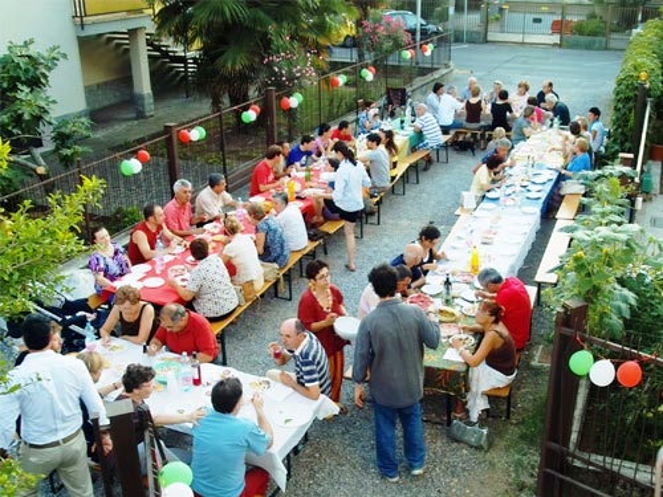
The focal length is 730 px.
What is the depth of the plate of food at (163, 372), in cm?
655.1
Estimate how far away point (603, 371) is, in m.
4.578
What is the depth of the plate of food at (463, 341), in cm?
697.3
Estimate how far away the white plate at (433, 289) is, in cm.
796.1
